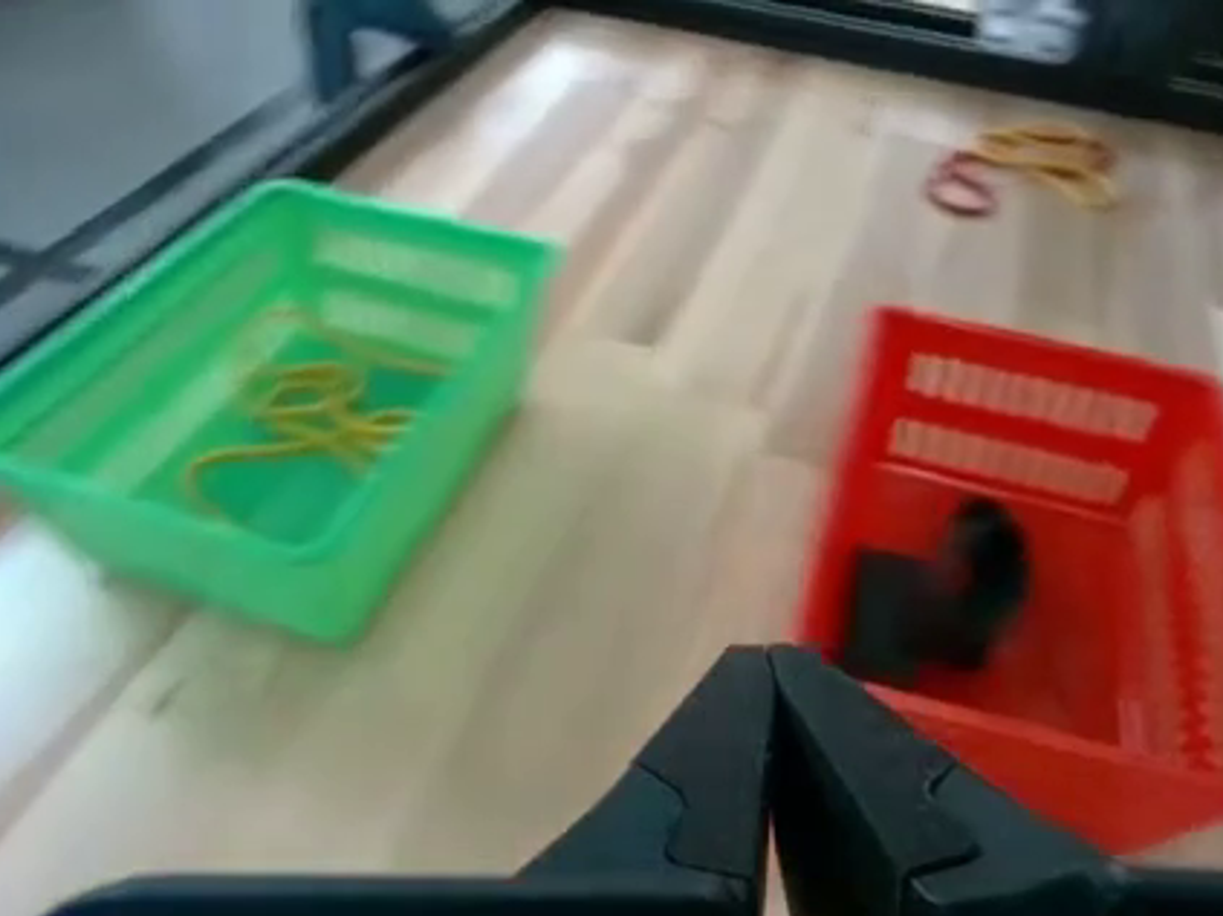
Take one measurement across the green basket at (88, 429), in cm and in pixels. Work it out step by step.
True size ≈ 11.5 cm
Opposite edges: (125, 282), (458, 486)
Size in pixels = √((458 - 125)² + (486 - 282)²) = 391 px
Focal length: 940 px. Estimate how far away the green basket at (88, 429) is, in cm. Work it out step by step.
Depth = focal length × true size / size in pixels = 940 × 11.5 / 391 = 27.6 cm
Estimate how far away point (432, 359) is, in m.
0.341
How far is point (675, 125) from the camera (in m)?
0.510
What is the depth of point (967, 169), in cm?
50.0
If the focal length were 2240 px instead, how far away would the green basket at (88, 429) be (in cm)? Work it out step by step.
Depth = focal length × true size / size in pixels = 2240 × 11.5 / 391 = 65.9 cm
